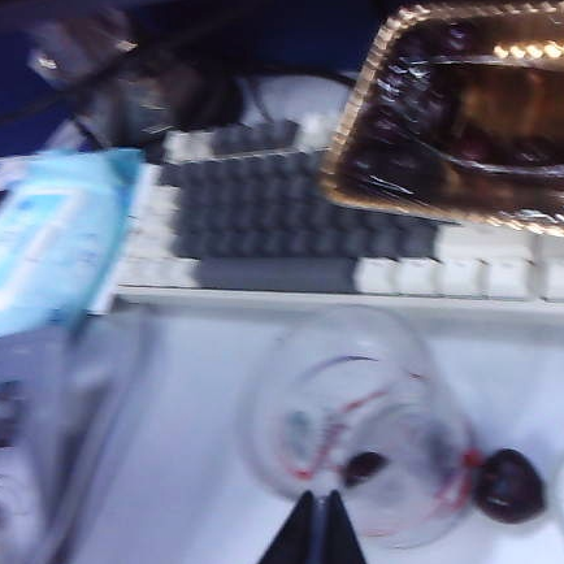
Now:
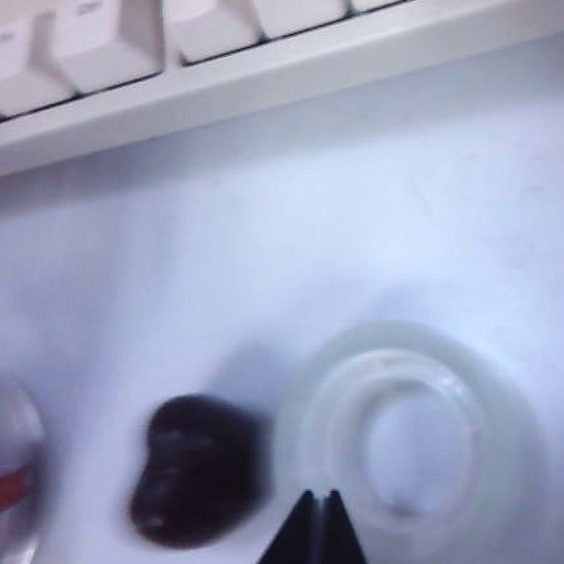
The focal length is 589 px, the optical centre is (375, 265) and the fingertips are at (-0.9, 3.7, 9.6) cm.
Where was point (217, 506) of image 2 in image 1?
[528, 504]
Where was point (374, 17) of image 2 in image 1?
out of view
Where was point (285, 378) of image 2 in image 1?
[553, 453]
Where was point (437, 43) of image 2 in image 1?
out of view
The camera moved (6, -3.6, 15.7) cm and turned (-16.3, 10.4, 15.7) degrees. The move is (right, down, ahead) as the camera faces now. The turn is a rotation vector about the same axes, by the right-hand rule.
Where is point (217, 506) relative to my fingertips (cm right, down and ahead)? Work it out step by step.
Match in image 1: (528, 504)
Lens distortion: small
Without the rotation = (528, 504) rotated by (16.3, -10.4, -15.7) degrees = (444, 291)
Parallax in x = 444 - 217 = 227 px
Pixels from centre = 444 - 375 = 69 px
Depth = (focal length * move right - pixels from centre * move ahead) / parallax = (589 * 6 - 69 * 15.7) / 227 = (3534 - 1083.3) / 227 = 2450.7 / 227 = 10.8 cm
Right of the camera = (x - centre x) * depth / focal length = (217 - 375) * 10.8 / 589 = -2.9 cm
Down from the camera = (y - centre y) * depth / focal length = (506 - 265) * 10.8 / 589 = 4.4 cm
From the fingertips = (right, down, depth) - fingertips = (-2.9, 4.4, 10.8) - (-0.9, 3.7, 9.6) = (-2.0, 0.7, 1.2) cm
Would the fingertips close on that exact spot? maybe
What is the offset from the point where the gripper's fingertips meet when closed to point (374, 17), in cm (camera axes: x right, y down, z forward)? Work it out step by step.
Match in image 1: out of view, so can't triangulate
Estimated depth ~ 11.2 cm
Right of the camera = (x - centre x) * depth / focal length = (374 - 375) * 11.2 / 589 = 0.0 cm
Down from the camera = (y - centre y) * depth / focal length = (17 - 265) * 11.2 / 589 = -4.7 cm
From the fingertips = (right, down, depth) - fingertips = (0.0, -4.7, 11.2) - (-0.9, 3.7, 9.6) = (0.9, -8.4, 1.6) cm
Would the fingertips close on that exact spot? no
